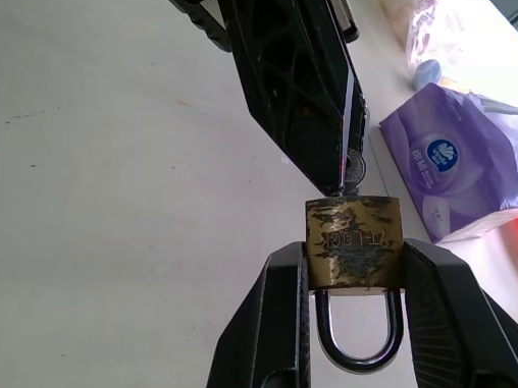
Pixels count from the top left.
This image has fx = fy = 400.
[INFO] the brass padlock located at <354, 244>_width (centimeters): 2.4
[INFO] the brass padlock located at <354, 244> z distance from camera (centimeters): 9.8
